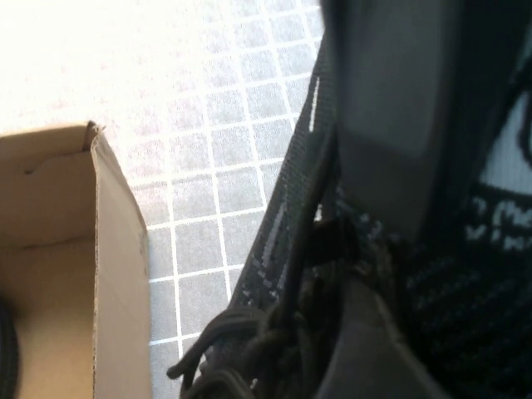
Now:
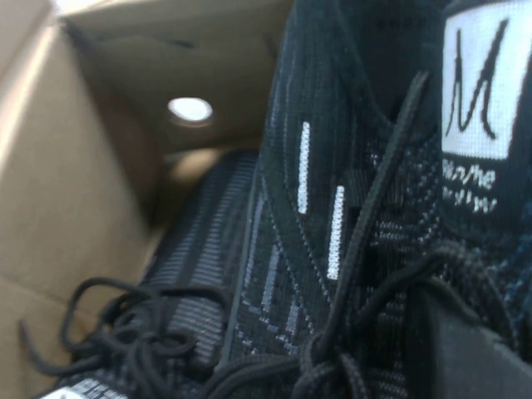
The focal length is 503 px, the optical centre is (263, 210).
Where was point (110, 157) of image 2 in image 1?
out of view
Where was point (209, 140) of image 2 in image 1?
out of view
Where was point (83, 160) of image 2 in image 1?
out of view
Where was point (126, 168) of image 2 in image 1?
out of view
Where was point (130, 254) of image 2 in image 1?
out of view
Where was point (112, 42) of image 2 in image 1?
out of view
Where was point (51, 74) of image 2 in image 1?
out of view
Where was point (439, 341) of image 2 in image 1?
on the gripper
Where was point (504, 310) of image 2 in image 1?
on the gripper
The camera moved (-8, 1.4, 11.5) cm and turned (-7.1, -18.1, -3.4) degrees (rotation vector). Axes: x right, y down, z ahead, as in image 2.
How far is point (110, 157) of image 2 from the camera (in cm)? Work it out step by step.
Match in image 1: out of view, so can't triangulate
Depth by eye ≈ 29.2 cm
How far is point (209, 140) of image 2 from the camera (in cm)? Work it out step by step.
Match in image 1: out of view, so can't triangulate
Depth by eye ≈ 33.1 cm
